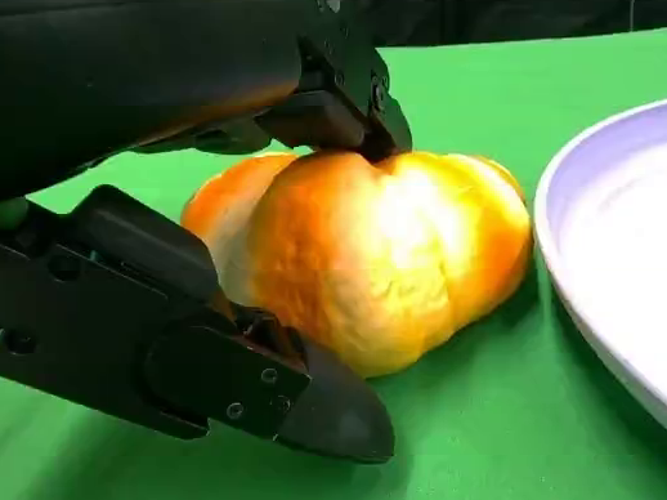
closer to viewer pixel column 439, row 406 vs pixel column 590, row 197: pixel column 439, row 406
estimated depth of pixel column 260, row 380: 3.4 in
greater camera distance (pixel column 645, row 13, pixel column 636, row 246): pixel column 645, row 13
